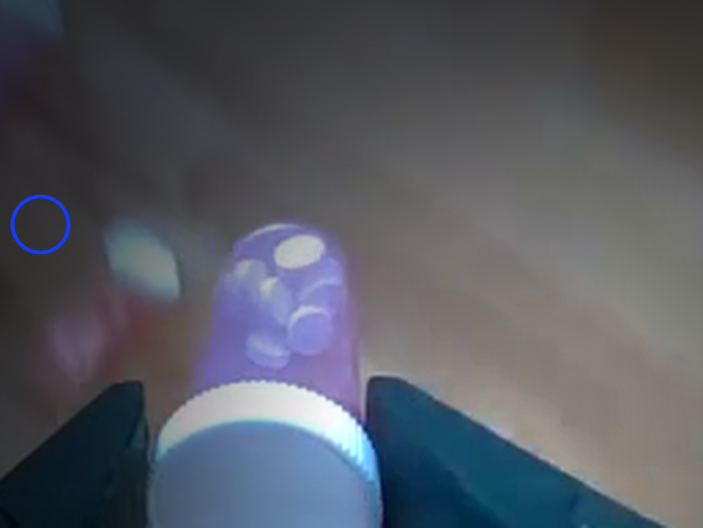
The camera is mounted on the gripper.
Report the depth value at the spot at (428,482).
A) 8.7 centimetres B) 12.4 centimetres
A
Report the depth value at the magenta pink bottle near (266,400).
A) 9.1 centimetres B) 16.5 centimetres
A
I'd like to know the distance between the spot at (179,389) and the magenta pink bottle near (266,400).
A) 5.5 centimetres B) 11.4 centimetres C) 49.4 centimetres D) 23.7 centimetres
D
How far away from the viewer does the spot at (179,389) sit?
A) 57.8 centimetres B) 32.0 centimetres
B
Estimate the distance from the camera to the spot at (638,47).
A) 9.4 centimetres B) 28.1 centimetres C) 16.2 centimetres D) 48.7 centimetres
B
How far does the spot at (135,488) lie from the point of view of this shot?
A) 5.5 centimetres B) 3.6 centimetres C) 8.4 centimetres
C
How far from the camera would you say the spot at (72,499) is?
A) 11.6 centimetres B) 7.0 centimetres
B
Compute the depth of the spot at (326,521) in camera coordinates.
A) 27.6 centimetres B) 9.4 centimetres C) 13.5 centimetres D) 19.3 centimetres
B
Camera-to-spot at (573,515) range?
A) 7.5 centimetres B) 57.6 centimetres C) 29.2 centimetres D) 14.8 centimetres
A
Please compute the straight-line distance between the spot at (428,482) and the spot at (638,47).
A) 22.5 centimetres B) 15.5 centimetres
A
